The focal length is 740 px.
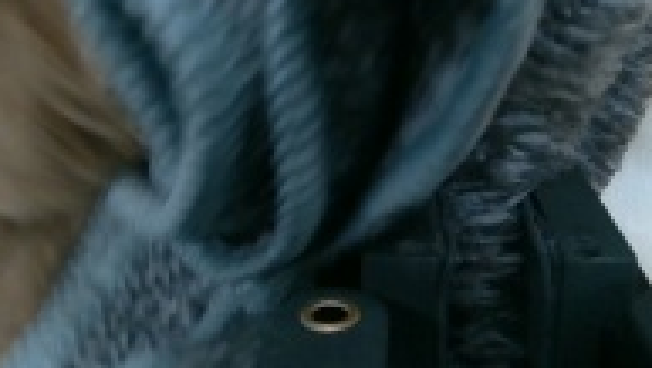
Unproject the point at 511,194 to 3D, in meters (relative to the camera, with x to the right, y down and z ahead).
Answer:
(0.023, 0.001, 0.088)

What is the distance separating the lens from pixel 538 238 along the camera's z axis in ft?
0.259

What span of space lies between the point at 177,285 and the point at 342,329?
0.124 ft

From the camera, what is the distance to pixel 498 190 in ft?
0.287

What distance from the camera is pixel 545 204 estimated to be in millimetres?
84

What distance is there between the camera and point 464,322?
0.283ft

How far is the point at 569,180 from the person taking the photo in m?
0.089

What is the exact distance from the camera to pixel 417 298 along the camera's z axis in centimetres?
7.7

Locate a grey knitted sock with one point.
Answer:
[363,65]

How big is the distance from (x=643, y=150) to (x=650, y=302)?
94 mm

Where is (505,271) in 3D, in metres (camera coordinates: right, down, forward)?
(0.021, 0.010, 0.086)

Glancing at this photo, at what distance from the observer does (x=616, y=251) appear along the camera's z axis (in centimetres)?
7.4

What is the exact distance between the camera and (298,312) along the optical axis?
7.3 centimetres
